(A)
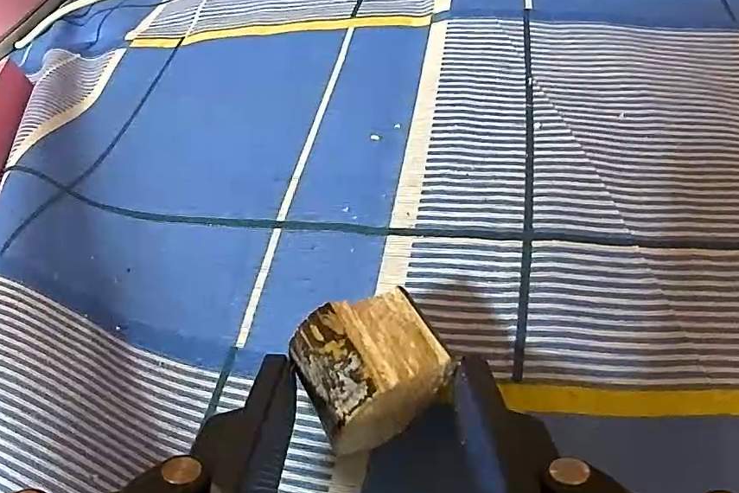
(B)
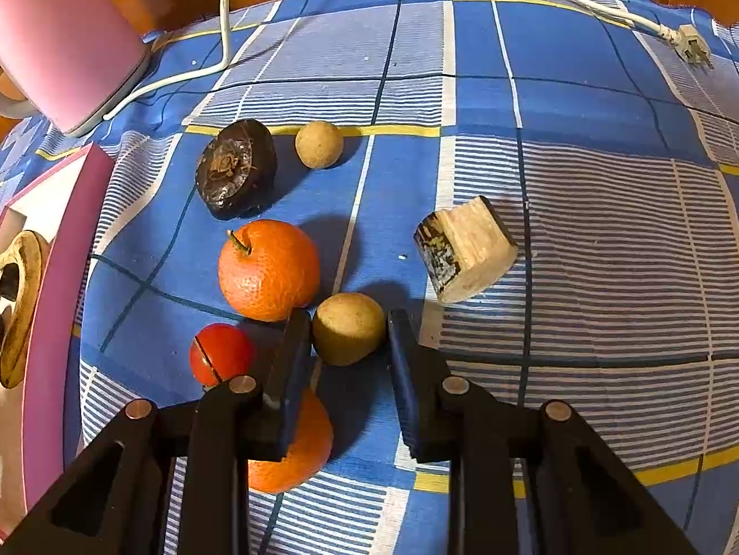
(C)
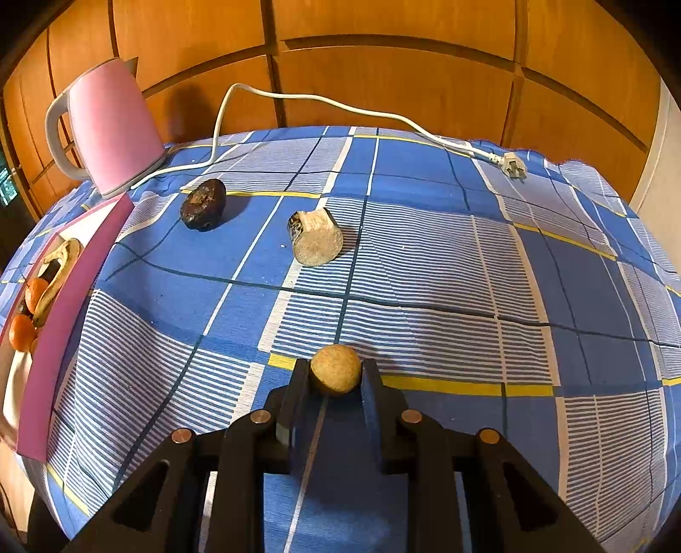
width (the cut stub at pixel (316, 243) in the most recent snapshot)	3.2 centimeters
